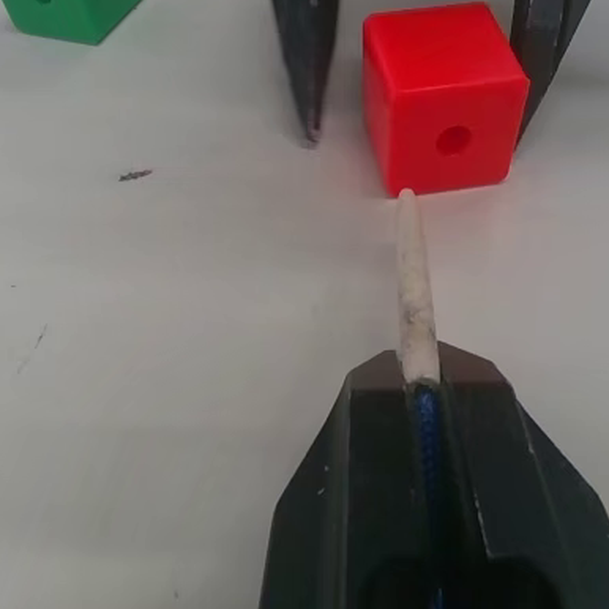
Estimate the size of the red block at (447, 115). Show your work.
Real size ≈ 3.9 cm
Edge pixels: (436, 8), (456, 188)
Size in pixels = sqrt((456 - 436)^2 + (188 - 8)^2) = 181 px
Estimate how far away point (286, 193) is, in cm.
14.5
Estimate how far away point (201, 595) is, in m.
0.09
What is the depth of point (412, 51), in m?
0.13
